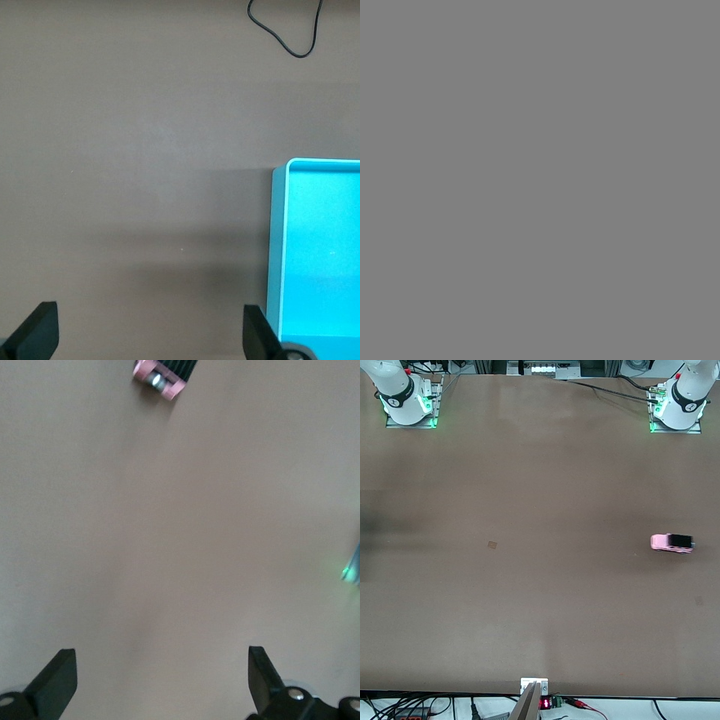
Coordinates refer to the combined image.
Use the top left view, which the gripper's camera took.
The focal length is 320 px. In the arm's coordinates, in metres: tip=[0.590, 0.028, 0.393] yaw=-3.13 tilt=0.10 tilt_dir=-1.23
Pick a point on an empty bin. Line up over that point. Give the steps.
Empty bin: at (274, 246)
Where the gripper would land: (173, 226)
Gap right in the picture ≈ 0.166 m
Gap up in the picture ≈ -0.029 m
Picture right, in the arm's axes = (cos(yaw), sin(yaw)) = (cos(-3.13), sin(-3.13)) = (-1.000, -0.012)
Picture up, in the arm's axes = (-sin(yaw), cos(yaw)) = (0.012, -1.000)
Move = gap right · picture right + gap up · picture up = 0.166 · (-1.000, -0.012) + (-0.029) · (0.012, -1.000) = (-0.166, 0.027) m
Target = tip + move = (0.590, 0.028) + (-0.166, 0.027) = (0.424, 0.055) m
Length of the move = √((-0.166)² + 0.027²) = 0.168 m
Lined up before the move (within 0.02 m)? 0.168 ≥ 0.02, so no
